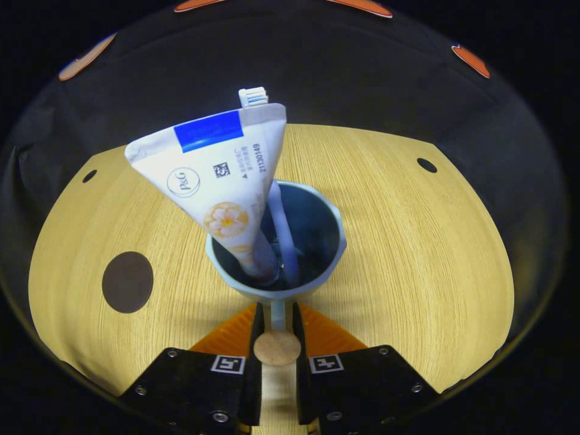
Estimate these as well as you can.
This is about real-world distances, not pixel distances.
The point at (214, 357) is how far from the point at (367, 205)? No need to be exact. Around 25 cm.
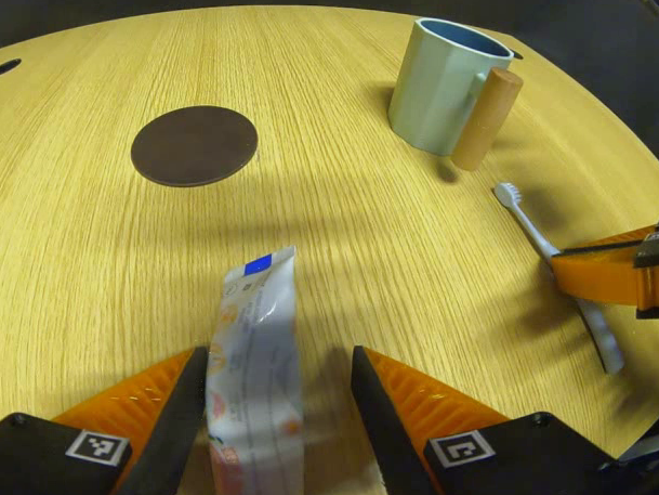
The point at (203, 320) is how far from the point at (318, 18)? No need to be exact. Around 47 cm.
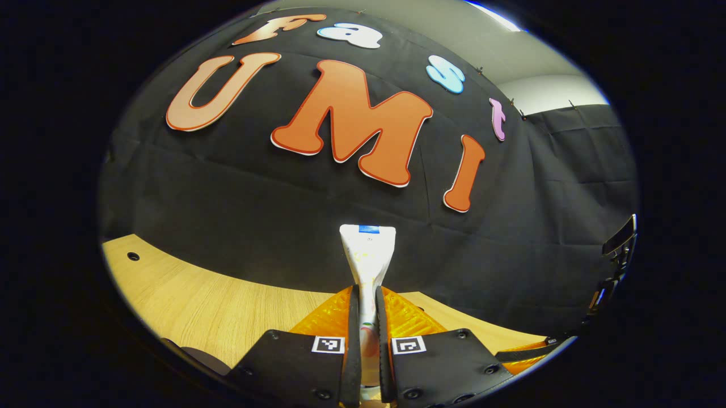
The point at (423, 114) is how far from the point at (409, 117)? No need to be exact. Around 6 cm.
